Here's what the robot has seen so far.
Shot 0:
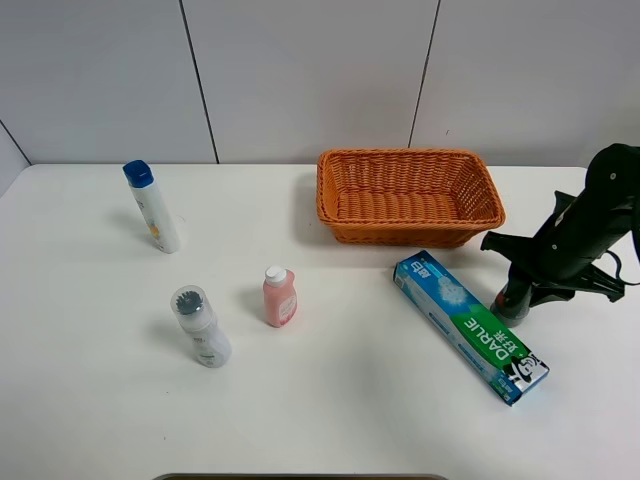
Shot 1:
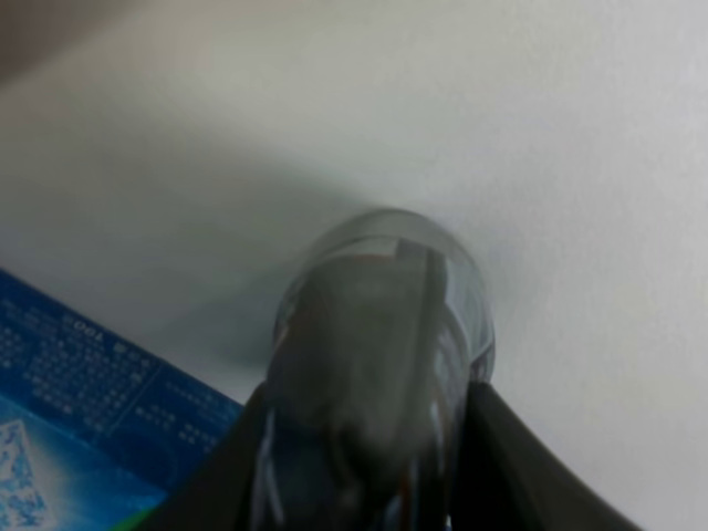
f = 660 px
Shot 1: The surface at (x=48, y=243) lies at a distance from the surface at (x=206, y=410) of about 5.9 cm.
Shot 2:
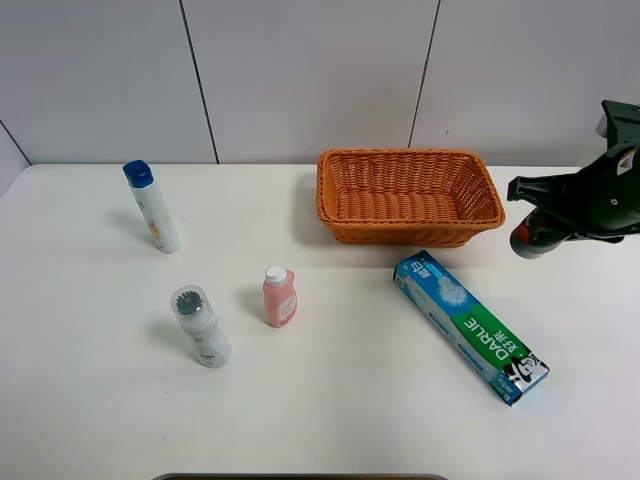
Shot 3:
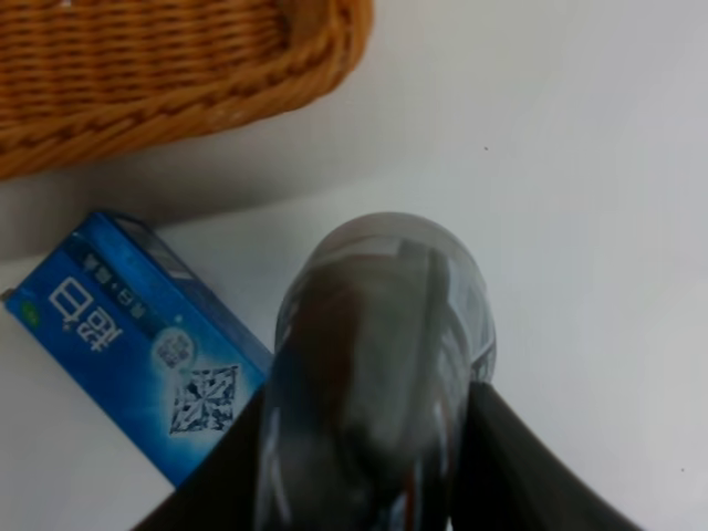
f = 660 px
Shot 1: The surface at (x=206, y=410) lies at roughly 17.3 cm from the camera.
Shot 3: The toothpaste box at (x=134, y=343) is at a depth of 26.4 cm.
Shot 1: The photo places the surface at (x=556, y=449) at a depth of 17.9 cm.
